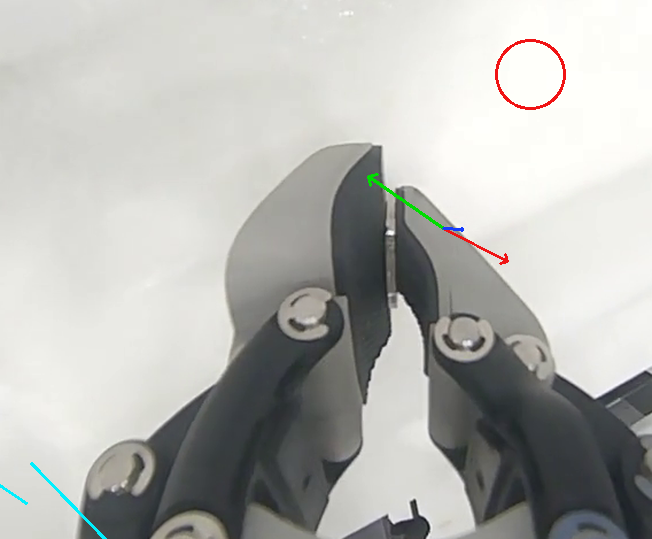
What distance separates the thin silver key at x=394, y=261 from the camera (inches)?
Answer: Roughly 4.8 inches from the viewpoint.
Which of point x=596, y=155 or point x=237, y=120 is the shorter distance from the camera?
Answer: Point x=237, y=120 sits closer.
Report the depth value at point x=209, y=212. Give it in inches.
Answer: 5.2 inches.
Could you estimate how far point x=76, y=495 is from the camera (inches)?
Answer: The camera is 8.7 inches from point x=76, y=495.
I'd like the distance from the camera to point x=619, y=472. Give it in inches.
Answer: That's 2.9 inches.
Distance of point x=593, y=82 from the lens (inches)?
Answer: 5.9 inches.
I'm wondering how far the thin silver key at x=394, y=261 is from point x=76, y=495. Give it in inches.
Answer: roughly 6.5 inches
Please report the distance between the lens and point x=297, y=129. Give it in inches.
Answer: It's about 4.9 inches away.
